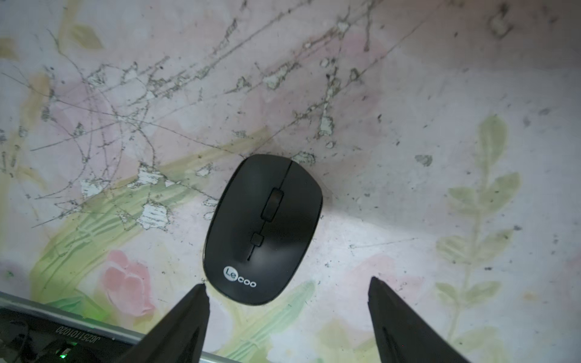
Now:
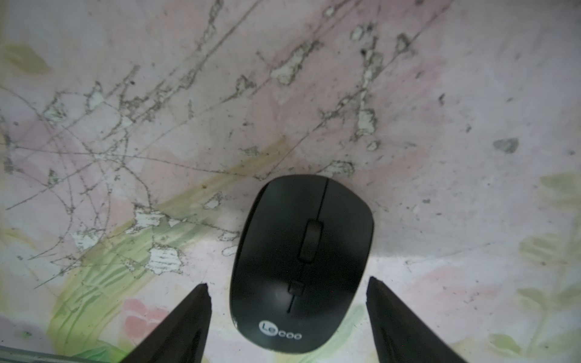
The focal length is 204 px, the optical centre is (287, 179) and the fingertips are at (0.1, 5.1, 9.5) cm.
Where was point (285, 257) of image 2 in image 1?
[252, 215]
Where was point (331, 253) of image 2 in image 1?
[287, 218]
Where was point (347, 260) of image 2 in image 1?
[298, 225]
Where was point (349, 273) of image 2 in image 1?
[298, 234]
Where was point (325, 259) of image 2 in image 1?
[282, 221]
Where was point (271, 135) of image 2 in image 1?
[257, 124]
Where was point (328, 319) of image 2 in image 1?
[279, 273]
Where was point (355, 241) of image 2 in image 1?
[306, 212]
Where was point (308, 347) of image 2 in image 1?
[260, 299]
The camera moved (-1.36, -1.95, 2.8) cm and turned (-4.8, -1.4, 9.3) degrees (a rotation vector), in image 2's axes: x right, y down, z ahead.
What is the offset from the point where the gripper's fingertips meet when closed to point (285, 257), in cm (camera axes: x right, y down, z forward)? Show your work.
Same point in image 1: (252, 215)
Lens distortion: small
With the camera's turn undone = (252, 215) rotated by (4.8, 1.4, -9.3) degrees = (262, 202)
Parallax in y = 202 - 257 = -55 px
Pixels from centre = 202 - 179 = 23 px
Depth = (focal length × move down - pixels from centre × move ahead) / parallax = (204 × (-1.95) - 23 × 2.8) / (-55) = (-397.8 - 64.4) / (-55) = -462.2 / (-55) = 8.4 cm
Right of the camera ≈ -0.1 cm
Down from the camera ≈ 3.0 cm
Offset = (right, down, depth) - fingertips = (-0.1, 3.0, 8.4) - (0.1, 5.1, 9.5) = (-0.2, -2.1, -1.1) cm
Is that point where the fingertips would close? no
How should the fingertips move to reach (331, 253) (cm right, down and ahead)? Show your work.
Same point in image 1: (287, 218)
Lens distortion: small
With the camera's turn undone = (287, 218) rotated by (4.8, 1.4, -9.3) degrees = (297, 200)
Parallax in y = 200 - 253 = -53 px
Pixels from centre = 200 - 179 = 21 px
Depth = (focal length × move down - pixels from centre × move ahead) / parallax = (204 × (-1.95) - 21 × 2.8) / (-53) = (-397.8 - 58.8) / (-53) = -456.6 / (-53) = 8.6 cm
Right of the camera ≈ 1.9 cm
Down from the camera ≈ 2.9 cm
Offset = (right, down, depth) - fingertips = (1.9, 2.9, 8.6) - (0.1, 5.1, 9.5) = (1.8, -2.2, -0.9) cm
Is that point where the fingertips would close? no
